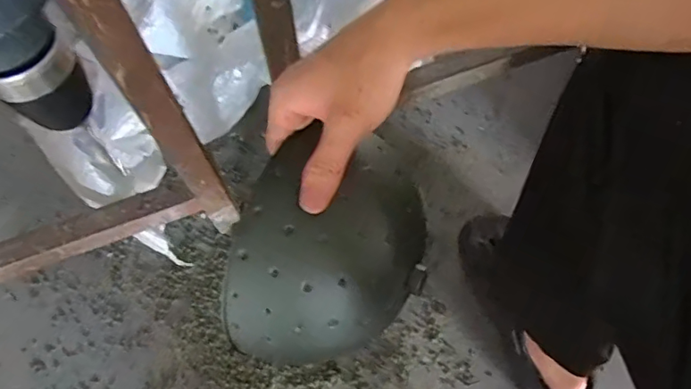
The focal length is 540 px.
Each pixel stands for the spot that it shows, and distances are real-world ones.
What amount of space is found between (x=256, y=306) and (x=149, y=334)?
49.4 centimetres

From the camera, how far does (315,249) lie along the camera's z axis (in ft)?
1.152

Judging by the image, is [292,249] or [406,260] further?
[406,260]

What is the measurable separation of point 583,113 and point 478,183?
45.6 centimetres

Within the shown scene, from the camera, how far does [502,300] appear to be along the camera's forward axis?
0.751 meters

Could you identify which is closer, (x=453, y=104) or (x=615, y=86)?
(x=615, y=86)

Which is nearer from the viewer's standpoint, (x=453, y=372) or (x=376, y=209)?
(x=376, y=209)

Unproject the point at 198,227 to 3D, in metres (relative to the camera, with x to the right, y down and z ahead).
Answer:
(-0.233, 0.053, 0.854)

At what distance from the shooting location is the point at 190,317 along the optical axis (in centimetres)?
79.1

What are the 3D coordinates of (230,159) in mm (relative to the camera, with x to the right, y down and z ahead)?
(-193, -59, 906)

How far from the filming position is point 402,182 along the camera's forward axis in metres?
0.409

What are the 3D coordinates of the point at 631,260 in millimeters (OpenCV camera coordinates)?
(229, 53, 430)

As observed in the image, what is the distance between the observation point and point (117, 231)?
28.65 inches

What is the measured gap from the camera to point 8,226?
86.5 centimetres

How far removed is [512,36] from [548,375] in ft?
1.605

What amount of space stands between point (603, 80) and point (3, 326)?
0.853 m

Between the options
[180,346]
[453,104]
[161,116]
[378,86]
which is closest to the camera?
[378,86]

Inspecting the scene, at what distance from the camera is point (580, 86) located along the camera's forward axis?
0.411 meters

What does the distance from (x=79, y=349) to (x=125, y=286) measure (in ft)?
0.345

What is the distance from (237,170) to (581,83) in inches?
24.23

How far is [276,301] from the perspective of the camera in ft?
1.175

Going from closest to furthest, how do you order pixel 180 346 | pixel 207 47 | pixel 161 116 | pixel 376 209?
1. pixel 376 209
2. pixel 161 116
3. pixel 207 47
4. pixel 180 346

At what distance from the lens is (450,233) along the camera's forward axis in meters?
0.849
